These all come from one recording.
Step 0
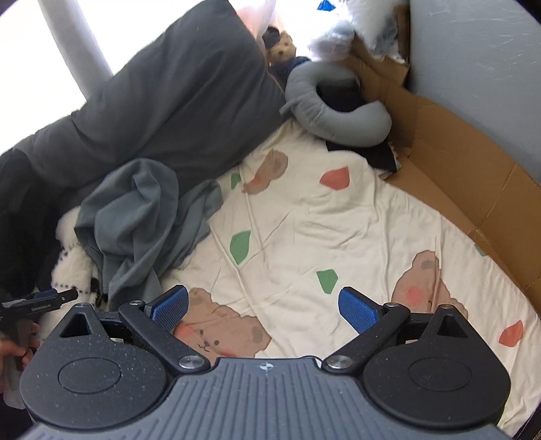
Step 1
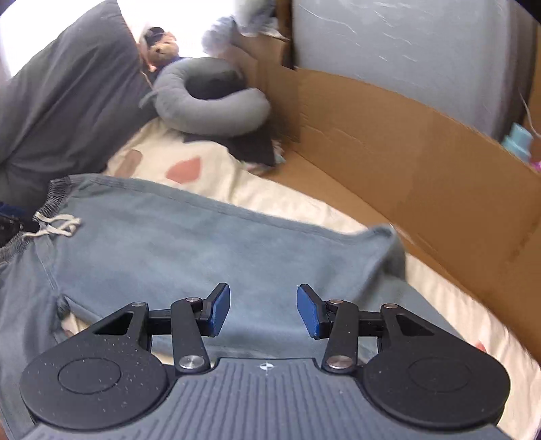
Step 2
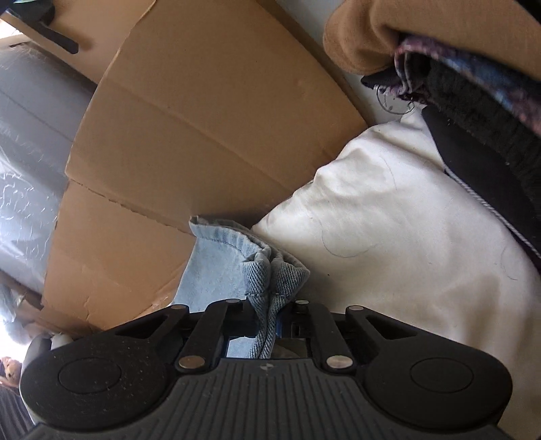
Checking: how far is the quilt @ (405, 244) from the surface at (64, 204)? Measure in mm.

Approximately 355 millimeters

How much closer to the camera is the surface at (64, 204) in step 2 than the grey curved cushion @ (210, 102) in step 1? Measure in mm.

233 millimeters

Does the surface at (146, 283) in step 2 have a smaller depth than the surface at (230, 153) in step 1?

Yep

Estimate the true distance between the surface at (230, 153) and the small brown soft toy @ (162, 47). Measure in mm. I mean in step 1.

Approximately 397 millimeters

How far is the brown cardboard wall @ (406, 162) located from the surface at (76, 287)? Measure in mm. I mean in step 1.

Approximately 556 millimeters

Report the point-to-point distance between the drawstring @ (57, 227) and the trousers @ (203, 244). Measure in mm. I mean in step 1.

Approximately 363 millimeters

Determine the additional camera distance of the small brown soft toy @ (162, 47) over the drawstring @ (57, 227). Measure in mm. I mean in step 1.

Approximately 99 millimeters

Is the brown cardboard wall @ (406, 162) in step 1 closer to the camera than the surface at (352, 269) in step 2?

Nope

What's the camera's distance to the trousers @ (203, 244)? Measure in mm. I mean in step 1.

Approximately 360 millimeters

